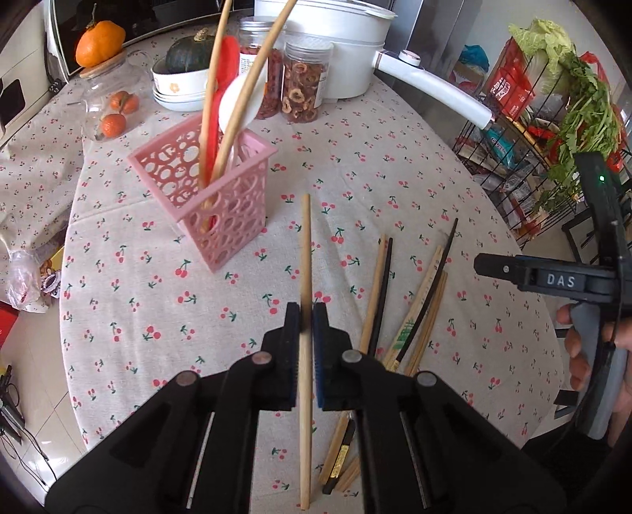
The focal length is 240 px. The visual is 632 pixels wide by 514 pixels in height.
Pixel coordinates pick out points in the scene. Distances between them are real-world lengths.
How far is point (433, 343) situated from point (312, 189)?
0.652ft

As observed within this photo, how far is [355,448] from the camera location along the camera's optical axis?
14.3cm

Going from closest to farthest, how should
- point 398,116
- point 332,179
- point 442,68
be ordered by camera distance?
point 332,179 < point 398,116 < point 442,68

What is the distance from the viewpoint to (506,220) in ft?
1.278

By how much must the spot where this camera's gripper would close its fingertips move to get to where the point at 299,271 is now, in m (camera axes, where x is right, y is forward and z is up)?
(-0.005, 0.081, 0.015)

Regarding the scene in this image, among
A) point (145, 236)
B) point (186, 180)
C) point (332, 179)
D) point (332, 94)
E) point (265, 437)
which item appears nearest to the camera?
point (265, 437)

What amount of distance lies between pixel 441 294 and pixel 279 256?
0.164m

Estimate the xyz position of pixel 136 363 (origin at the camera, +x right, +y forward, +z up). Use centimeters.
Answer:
(-14.3, 15.2, -9.7)

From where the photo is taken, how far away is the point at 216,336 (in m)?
0.176

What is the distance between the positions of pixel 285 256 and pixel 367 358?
0.149 meters

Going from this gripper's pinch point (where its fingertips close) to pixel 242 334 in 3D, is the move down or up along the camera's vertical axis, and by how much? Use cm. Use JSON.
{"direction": "down", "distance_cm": 3.3}

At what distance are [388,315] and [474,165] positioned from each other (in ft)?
1.466

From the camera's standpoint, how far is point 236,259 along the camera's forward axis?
20.9 cm

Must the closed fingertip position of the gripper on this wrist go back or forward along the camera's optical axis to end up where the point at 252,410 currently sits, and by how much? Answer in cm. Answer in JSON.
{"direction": "back", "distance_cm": 7.4}

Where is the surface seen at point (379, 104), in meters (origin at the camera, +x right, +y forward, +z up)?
(0.134, 0.367, 0.258)

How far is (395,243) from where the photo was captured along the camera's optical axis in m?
0.238

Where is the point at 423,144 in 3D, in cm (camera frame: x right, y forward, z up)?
(18.9, 33.0, 16.6)

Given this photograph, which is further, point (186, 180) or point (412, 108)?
point (412, 108)

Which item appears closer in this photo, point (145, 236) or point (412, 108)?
point (145, 236)

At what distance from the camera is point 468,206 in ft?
0.921

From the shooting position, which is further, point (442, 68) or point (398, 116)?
point (442, 68)

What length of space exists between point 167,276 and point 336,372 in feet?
0.590

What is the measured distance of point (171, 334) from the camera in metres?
0.170

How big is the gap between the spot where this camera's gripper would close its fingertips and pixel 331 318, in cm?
7.1

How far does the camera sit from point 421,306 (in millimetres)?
203

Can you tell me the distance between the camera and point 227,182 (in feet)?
0.410

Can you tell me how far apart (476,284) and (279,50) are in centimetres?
36.0
